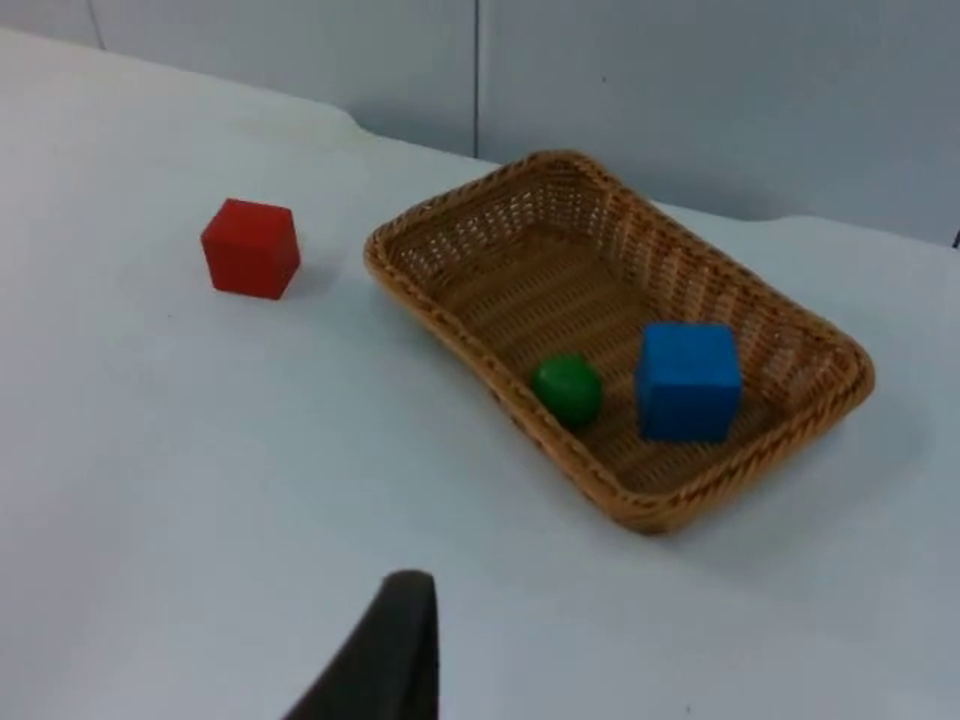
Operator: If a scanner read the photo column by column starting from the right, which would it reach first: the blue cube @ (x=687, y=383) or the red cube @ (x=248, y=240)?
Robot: the blue cube
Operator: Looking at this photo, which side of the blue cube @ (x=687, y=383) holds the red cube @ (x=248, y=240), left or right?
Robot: left
